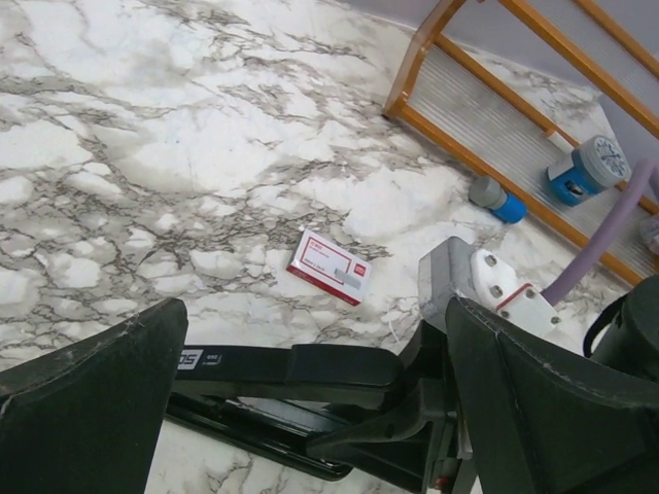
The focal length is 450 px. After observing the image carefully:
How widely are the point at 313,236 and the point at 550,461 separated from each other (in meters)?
0.31

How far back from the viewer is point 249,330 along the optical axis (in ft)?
1.09

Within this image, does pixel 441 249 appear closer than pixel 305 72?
Yes

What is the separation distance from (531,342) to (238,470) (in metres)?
0.25

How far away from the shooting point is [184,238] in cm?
33.7

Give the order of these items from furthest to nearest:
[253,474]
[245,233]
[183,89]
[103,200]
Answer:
[183,89]
[245,233]
[103,200]
[253,474]

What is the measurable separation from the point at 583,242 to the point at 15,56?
603 millimetres

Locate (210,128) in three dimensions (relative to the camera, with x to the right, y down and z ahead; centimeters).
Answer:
(-10.2, -10.2, 38.7)

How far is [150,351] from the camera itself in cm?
12.0

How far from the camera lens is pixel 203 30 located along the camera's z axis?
0.43m

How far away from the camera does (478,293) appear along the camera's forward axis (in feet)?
0.62

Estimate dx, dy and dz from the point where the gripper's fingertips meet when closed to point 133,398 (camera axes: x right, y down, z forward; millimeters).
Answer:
(-44, 17, -40)

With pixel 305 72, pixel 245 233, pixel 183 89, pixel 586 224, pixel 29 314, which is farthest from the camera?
pixel 586 224

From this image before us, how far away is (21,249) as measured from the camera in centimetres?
28.5

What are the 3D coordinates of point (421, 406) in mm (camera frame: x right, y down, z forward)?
(45, 77, 213)

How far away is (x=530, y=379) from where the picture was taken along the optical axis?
8.7 cm

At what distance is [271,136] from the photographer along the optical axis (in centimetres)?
41.4

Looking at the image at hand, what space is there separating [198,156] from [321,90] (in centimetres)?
16.8

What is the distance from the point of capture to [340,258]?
38.2cm

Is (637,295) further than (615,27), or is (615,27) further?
(615,27)

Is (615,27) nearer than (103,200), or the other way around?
(103,200)

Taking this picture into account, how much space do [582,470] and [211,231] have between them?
1.029 ft

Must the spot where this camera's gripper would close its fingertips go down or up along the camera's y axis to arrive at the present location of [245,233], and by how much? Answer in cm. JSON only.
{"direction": "up", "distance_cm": 3.2}

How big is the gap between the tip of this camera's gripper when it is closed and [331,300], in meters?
0.23

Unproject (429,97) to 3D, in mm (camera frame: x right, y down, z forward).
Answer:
(121, -181, 536)

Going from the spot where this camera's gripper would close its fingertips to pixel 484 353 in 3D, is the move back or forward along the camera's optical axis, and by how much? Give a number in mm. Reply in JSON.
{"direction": "back", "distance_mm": 35}

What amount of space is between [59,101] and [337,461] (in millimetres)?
334
